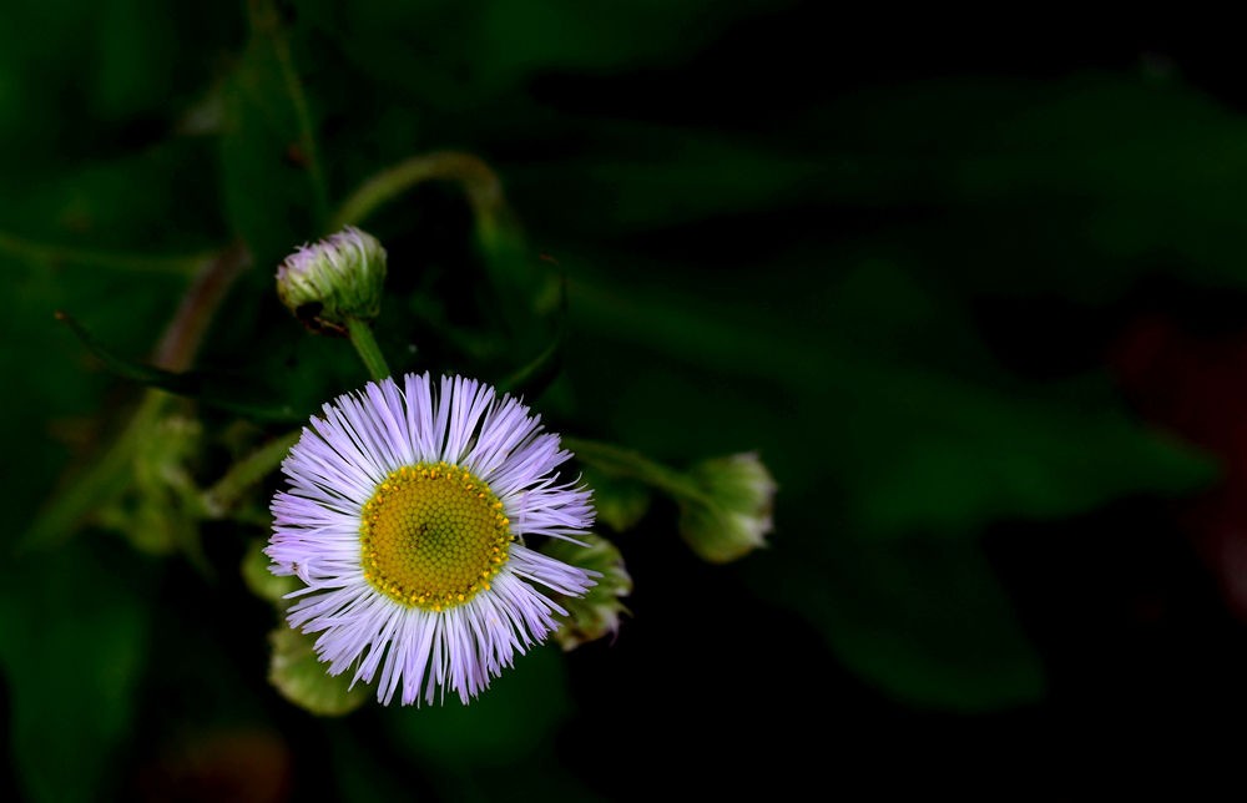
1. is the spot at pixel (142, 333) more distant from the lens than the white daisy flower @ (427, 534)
Yes
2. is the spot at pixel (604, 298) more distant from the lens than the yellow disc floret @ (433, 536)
Yes
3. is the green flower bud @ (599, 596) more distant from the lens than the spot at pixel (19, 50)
No
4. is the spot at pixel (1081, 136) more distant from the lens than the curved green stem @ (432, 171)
Yes
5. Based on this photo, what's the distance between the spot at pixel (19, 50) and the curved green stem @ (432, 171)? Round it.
Roughly 5 cm
